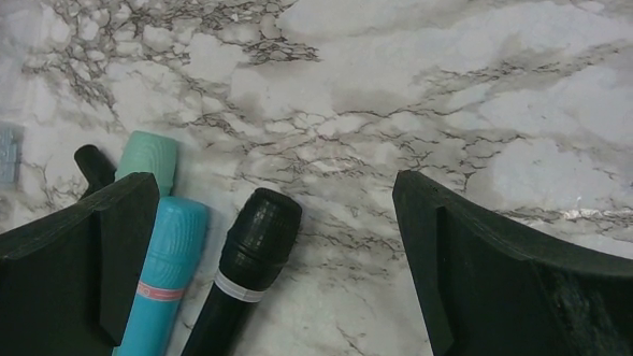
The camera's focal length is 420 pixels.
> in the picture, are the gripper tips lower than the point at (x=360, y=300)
no
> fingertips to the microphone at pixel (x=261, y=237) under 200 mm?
yes
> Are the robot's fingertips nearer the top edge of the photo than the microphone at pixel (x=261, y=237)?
yes
